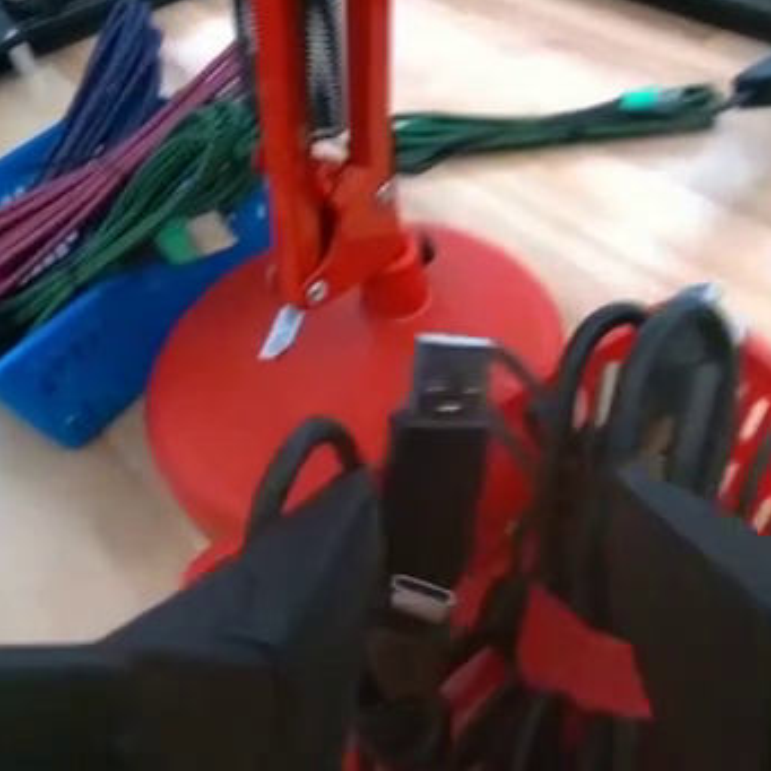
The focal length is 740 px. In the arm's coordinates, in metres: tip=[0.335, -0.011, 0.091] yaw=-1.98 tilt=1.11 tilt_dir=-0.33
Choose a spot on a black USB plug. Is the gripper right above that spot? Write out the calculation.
Black USB plug: pixel (432, 478)
Spot straight below the gripper: (514, 602)
Offset right in the picture ≈ -0.011 m
Offset up in the picture ≈ 0.010 m
Picture right, in the arm's axes = (cos(yaw), sin(yaw)) = (cos(-1.98), sin(-1.98)) = (-0.398, -0.917)
Picture up, in the arm's axes = (-sin(yaw), cos(yaw)) = (0.917, -0.398)
Move = offset right × picture right + offset up × picture up = -0.011 × (-0.398, -0.917) + 0.010 × (0.917, -0.398) = (0.014, 0.006) m
Target = tip + move = (0.335, -0.011) + (0.014, 0.006) = (0.349, -0.005) m
Distance to move = √(0.014² + 0.006²) = 0.015 m
Lined up (within 0.02 m)? 0.015 < 0.02, so yes
